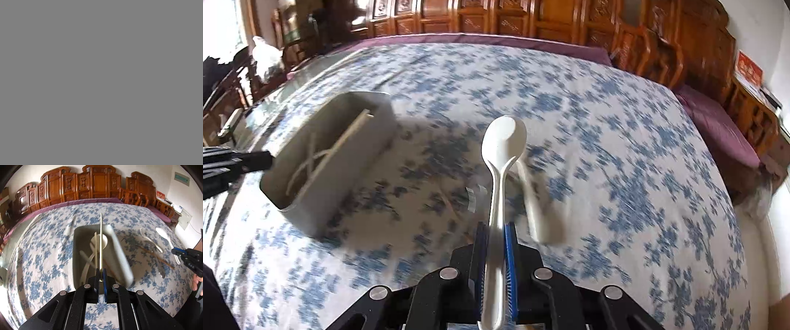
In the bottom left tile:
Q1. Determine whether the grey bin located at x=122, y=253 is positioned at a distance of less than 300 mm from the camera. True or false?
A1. True

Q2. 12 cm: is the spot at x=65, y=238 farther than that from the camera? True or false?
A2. True

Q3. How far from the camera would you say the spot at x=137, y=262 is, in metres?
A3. The spot at x=137, y=262 sits about 0.232 m away.

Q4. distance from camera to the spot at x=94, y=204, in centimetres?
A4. I'd estimate 51.8 cm.

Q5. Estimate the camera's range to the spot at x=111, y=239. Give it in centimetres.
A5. 25.8 cm.

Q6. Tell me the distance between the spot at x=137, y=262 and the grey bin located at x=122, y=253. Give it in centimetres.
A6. They're about 8.2 cm apart.

